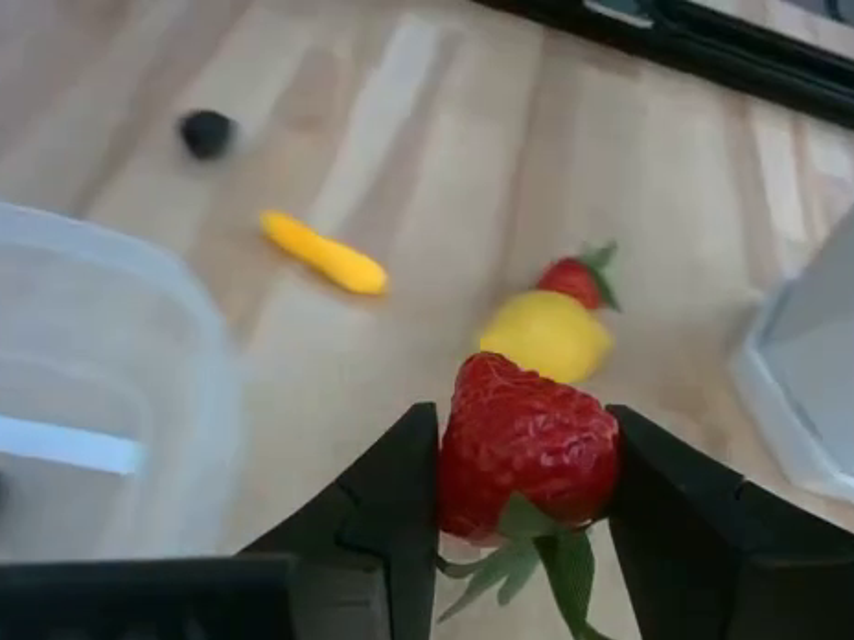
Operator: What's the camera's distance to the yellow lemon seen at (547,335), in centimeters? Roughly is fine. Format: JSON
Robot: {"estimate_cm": 24}
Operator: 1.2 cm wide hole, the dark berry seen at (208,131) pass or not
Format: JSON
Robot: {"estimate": false}
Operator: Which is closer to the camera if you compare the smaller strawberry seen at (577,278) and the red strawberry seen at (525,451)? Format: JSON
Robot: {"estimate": "red strawberry"}
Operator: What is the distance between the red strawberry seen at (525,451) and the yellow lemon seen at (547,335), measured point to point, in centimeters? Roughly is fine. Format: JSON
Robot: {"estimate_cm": 15}
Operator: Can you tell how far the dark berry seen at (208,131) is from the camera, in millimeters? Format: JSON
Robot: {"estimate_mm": 284}
